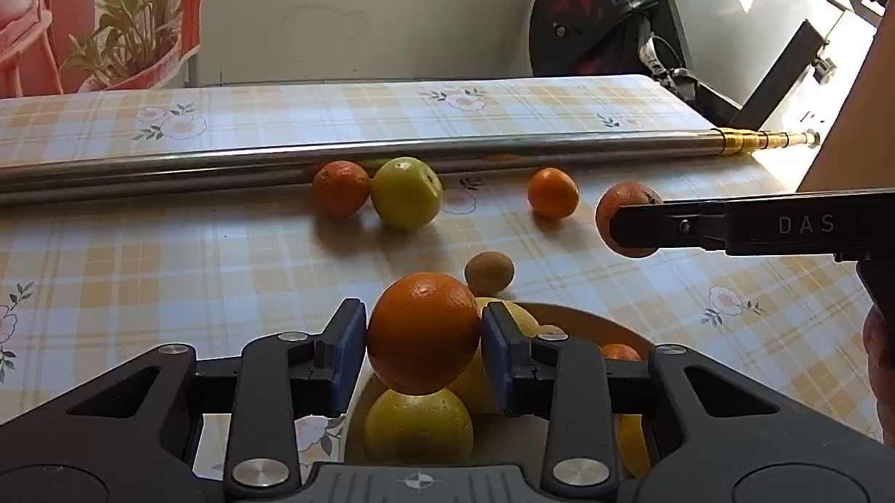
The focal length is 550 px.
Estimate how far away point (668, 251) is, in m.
0.391
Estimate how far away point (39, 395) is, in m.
0.207
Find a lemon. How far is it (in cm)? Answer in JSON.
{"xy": [408, 429], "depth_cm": 19.8}
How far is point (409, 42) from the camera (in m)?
1.593
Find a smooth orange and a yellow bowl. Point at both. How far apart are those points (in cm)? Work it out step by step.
Smooth orange: at (553, 195), depth ≈ 38.6 cm
Yellow bowl: at (501, 438), depth ≈ 24.3 cm
Difference in the image plane ≈ 12.9 cm
Depth difference = 38.6 - 24.3 = 14.3 cm
Distance = √(difference in the image plane² + depth difference²) = √(12.9² + 14.3²) = 19.3 cm
